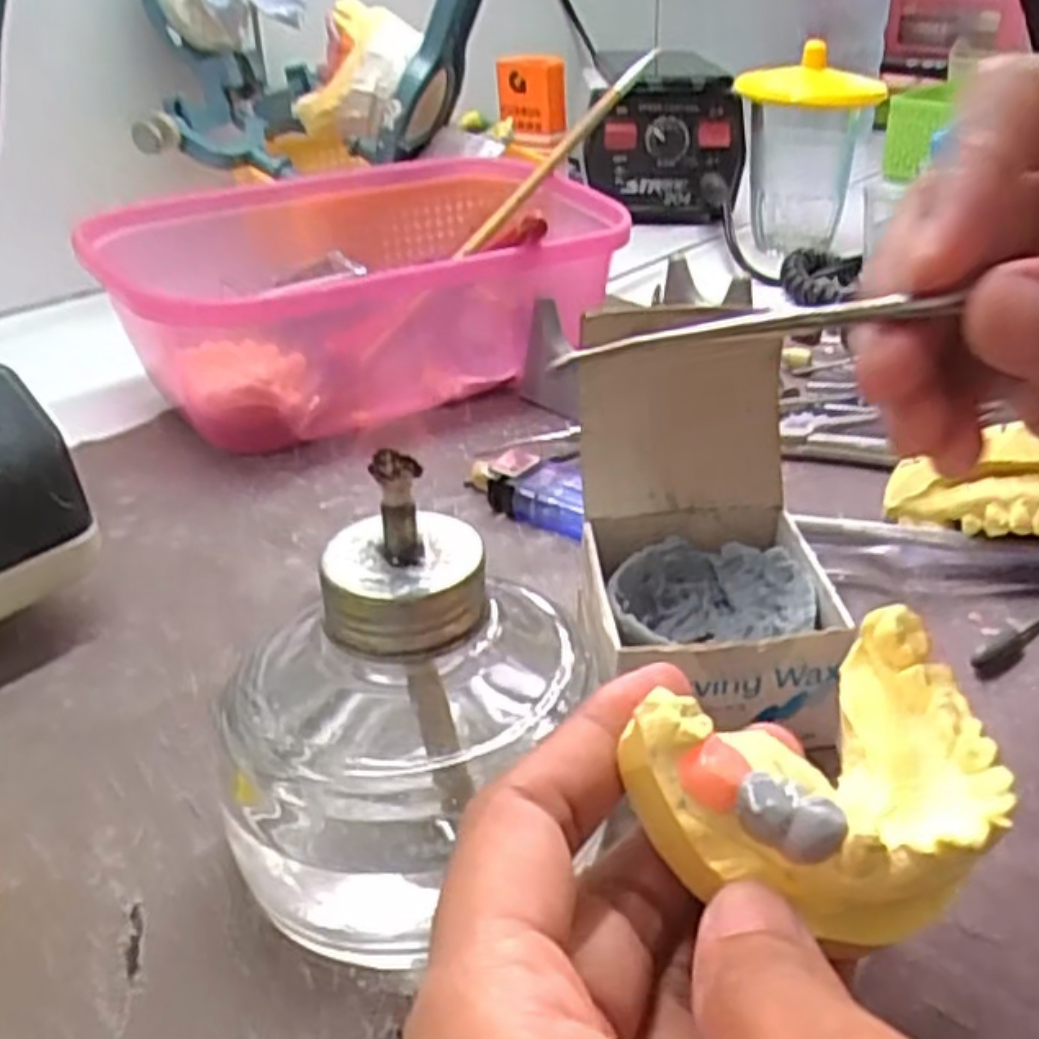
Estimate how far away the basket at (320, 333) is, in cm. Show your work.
Edges: (113, 308), (633, 225)
True size: about 21.2 cm
Size in the image = sqrt((633 - 113)^2 + (308 - 225)^2) = 527 px
Focal length: about 990 px
Distance from the camera = focal length * true size / size in the image = 990 * 21.2 / 527 = 39.8 cm
